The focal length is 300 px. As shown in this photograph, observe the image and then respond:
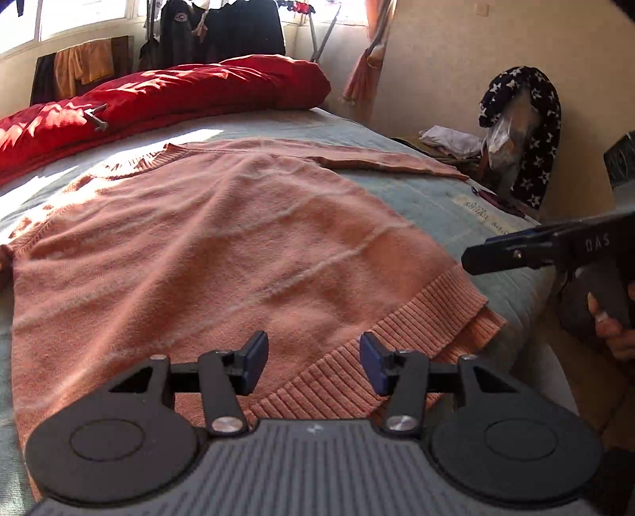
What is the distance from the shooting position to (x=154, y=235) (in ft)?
0.906

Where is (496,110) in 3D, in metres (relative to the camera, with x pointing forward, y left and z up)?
(0.843, -0.689, 0.594)

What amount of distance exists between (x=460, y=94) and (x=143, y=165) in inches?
65.07

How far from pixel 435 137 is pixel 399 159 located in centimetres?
81.0

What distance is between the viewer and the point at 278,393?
0.586ft

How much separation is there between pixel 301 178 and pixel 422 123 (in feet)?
5.169

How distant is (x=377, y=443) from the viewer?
5.2 cm

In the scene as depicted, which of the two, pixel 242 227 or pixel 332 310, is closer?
pixel 332 310

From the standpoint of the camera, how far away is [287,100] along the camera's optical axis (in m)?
0.833

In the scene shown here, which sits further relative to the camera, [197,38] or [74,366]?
[197,38]

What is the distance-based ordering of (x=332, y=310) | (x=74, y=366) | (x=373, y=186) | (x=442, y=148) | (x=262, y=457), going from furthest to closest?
(x=442, y=148) → (x=373, y=186) → (x=332, y=310) → (x=74, y=366) → (x=262, y=457)

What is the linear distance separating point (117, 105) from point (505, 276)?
893mm

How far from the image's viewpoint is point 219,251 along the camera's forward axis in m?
0.268

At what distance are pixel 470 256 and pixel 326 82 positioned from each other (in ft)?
3.144

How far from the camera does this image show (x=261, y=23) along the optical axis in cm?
135.2

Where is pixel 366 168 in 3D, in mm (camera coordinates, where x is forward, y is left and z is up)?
(516, -96, 181)

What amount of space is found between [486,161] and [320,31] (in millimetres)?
1915

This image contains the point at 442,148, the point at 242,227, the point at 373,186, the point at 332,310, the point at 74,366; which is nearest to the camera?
the point at 74,366

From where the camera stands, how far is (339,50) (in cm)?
189.2

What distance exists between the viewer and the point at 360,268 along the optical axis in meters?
0.283

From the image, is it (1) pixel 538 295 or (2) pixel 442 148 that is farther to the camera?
(2) pixel 442 148

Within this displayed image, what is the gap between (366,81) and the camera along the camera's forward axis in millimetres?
1813

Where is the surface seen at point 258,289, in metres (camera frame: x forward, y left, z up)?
(0.246, 0.047, -0.019)
